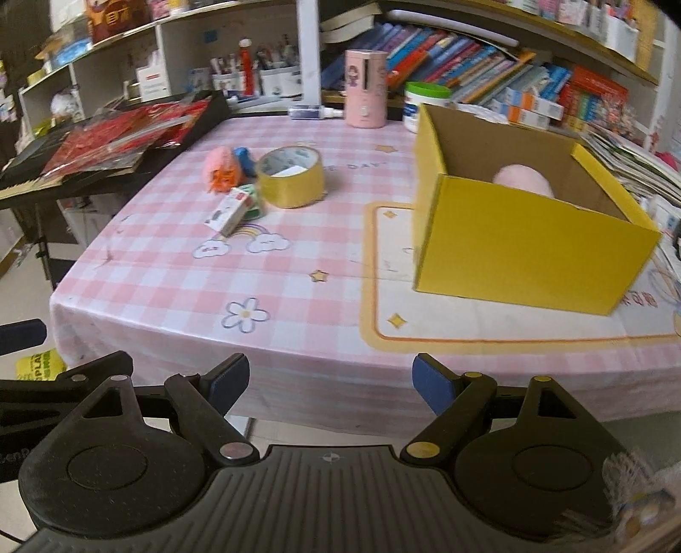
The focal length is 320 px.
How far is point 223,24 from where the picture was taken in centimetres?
71.9

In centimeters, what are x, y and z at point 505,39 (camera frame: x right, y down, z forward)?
(41.4, -57.4, 49.6)

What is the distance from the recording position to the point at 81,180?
452 mm

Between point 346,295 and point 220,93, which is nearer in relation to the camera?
point 346,295

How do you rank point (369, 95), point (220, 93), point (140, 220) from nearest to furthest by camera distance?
point (140, 220), point (369, 95), point (220, 93)

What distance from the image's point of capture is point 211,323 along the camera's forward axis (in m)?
0.262

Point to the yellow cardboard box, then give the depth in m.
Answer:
[519, 238], 0.218 m

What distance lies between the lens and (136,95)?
2.561 ft

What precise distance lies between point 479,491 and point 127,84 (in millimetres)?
1278

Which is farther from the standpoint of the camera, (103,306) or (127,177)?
(127,177)

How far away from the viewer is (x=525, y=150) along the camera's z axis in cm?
34.5

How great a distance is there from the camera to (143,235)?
1.163 feet

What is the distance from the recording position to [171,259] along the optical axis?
32.1 centimetres

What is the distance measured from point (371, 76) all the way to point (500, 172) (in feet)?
1.090

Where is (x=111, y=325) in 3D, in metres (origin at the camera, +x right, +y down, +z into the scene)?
(-0.222, 0.043, 0.268)

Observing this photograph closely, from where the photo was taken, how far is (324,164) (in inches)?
18.36

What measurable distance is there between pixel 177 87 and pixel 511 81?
89.9 centimetres

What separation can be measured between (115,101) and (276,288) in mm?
1103
